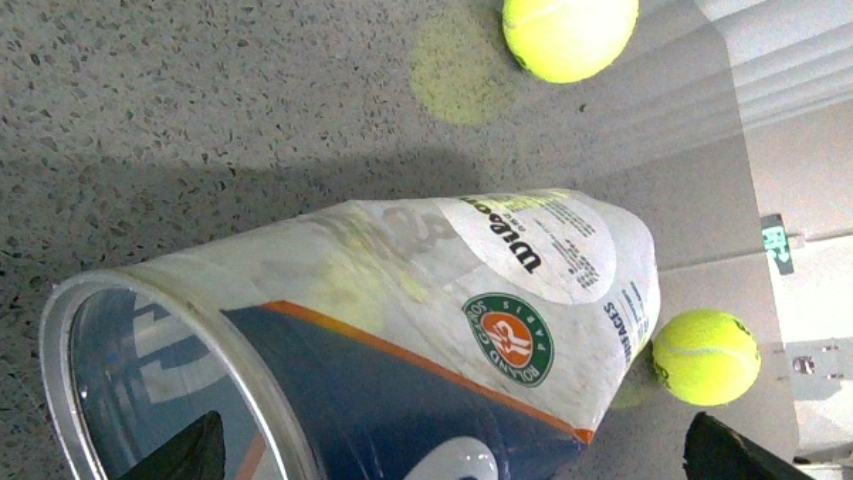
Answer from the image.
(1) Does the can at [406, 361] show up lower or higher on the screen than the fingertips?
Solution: Higher.
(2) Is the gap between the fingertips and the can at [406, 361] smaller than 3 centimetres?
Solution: Yes.
